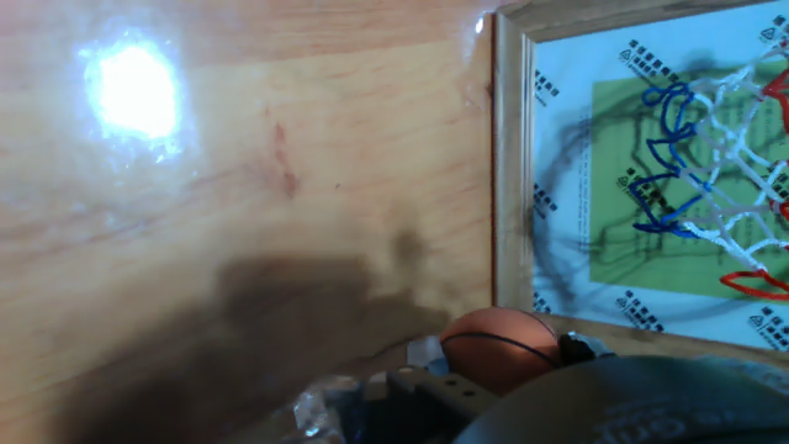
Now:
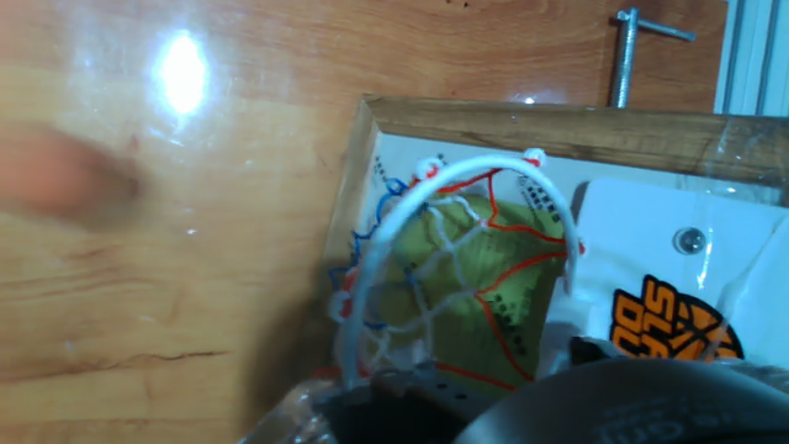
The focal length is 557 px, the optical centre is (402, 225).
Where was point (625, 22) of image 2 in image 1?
out of view
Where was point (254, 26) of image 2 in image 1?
out of view
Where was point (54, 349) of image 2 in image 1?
[259, 383]
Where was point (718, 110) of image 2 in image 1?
out of view
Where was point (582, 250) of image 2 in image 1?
out of view
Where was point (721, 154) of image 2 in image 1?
out of view
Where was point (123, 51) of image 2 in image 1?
[240, 28]
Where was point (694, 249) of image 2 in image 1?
out of view
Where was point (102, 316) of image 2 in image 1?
[298, 331]
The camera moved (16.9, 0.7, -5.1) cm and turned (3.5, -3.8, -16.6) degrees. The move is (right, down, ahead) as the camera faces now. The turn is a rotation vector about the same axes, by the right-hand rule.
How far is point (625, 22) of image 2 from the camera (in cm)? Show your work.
Same point in image 1: out of view, so can't triangulate
Depth by eye ≈ 53.5 cm
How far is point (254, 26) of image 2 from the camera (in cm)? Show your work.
Same point in image 1: out of view, so can't triangulate
Depth by eye ≈ 45.1 cm
